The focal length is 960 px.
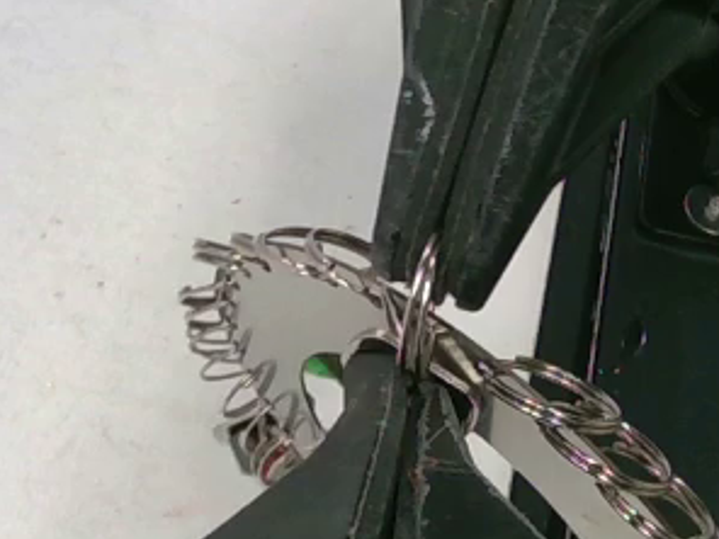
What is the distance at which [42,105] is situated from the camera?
0.478m

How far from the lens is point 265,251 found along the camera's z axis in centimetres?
17.4

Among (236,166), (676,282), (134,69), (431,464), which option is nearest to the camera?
(431,464)

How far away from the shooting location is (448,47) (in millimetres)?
133

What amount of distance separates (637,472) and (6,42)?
433mm

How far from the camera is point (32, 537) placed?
0.369 m

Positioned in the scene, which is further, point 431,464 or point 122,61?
point 122,61

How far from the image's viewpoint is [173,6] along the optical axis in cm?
51.4

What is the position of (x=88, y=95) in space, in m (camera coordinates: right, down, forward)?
(-0.132, -0.085, 0.481)

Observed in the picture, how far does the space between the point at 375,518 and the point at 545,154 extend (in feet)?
0.208

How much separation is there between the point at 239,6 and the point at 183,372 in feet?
0.698

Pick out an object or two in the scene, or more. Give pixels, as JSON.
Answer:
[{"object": "keyring", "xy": [603, 428]}]

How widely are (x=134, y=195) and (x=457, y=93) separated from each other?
1.112 feet

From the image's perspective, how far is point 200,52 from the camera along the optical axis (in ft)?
1.633

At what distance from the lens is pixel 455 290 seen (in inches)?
5.59

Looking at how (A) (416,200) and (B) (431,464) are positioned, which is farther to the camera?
(A) (416,200)

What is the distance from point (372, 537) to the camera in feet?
0.282

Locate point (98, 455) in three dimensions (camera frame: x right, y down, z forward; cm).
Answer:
(-10.3, 7.4, 38.6)
